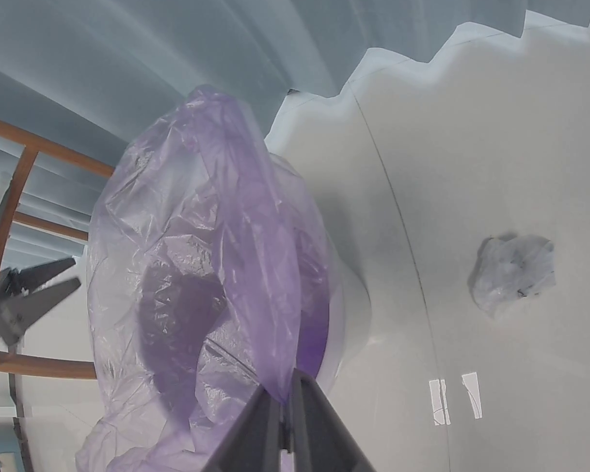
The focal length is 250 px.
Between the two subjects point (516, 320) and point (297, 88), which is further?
point (297, 88)

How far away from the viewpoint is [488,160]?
31.6 cm

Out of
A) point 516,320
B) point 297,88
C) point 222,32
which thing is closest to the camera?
point 516,320

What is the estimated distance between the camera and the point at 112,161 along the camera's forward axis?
529 millimetres

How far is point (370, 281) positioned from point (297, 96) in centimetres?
42.2

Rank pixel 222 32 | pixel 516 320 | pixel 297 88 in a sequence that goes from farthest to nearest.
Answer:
pixel 297 88 → pixel 222 32 → pixel 516 320

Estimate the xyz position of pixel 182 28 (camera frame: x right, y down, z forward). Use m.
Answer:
(-0.159, -0.301, 0.284)

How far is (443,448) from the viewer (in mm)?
234

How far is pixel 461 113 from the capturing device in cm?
35.5

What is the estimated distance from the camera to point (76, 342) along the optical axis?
2.670 ft

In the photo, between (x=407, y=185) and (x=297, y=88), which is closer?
(x=407, y=185)

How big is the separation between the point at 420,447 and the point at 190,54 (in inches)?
25.77

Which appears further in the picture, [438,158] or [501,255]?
[438,158]

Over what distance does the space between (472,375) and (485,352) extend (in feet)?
0.107

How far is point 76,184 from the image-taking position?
0.520m

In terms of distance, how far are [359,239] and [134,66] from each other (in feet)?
1.683

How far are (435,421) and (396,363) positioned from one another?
9.7 centimetres

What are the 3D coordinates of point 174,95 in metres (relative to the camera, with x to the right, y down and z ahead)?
(-0.247, -0.292, 0.454)

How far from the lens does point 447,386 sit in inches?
10.25

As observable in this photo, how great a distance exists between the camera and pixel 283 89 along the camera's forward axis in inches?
18.46

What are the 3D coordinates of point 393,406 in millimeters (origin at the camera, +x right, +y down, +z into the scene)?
(136, 228, 285)

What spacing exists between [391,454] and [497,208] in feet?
1.219

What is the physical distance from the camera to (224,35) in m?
0.332
